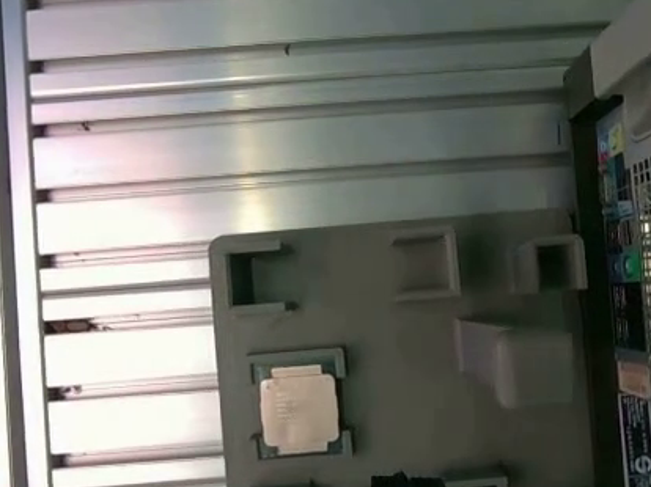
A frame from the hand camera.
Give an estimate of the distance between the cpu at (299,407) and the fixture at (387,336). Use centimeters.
About 6.5 cm.

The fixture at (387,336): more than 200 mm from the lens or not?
yes

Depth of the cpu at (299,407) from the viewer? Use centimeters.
About 34.9 cm.

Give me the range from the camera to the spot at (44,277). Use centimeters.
Approximately 38.4 cm.

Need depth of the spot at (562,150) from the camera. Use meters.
Close to 0.373 m.

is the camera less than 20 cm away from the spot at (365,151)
no

